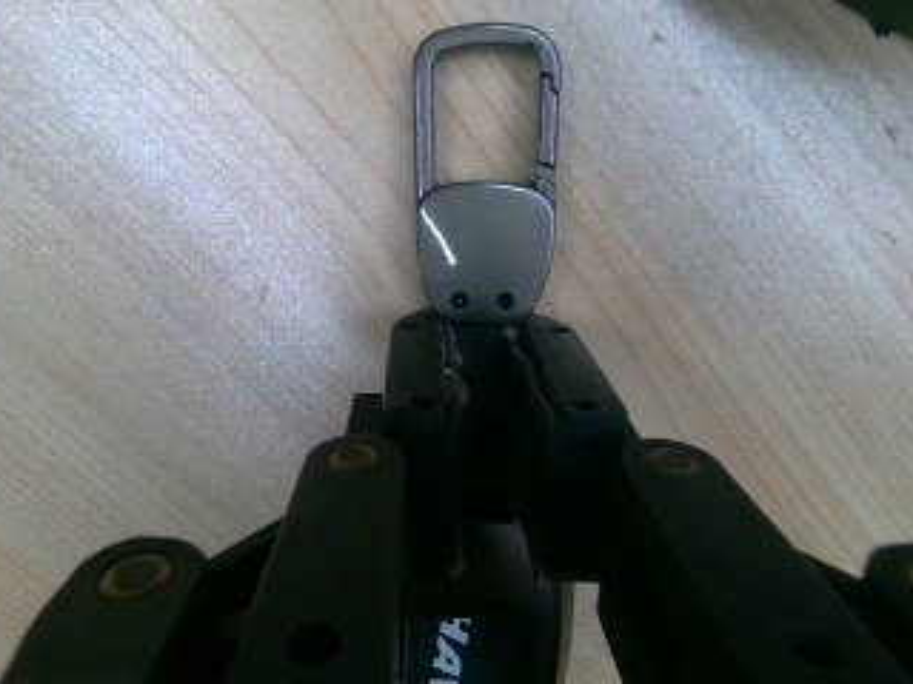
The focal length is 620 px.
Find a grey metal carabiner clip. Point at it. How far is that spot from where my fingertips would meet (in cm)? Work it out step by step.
Where the fingertips would meet: pixel (476, 377), depth ≈ 11.2 cm
Grey metal carabiner clip: pixel (483, 235), depth ≈ 8.1 cm
Ahead = object depth - fingertip depth = 8.1 - 11.2 = -3.1 cm
Right of the fingertips ≈ -0.1 cm
Down from the fingertips ≈ -2.0 cm
Total distance = sqrt(ahead^2 + right^2 + down^2) = sqrt((-3.1)^2 + (-0.1)^2 + (-2.0)^2) = 3.7 cm
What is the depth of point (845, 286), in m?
0.102
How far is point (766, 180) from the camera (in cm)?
9.7
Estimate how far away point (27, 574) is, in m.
0.121
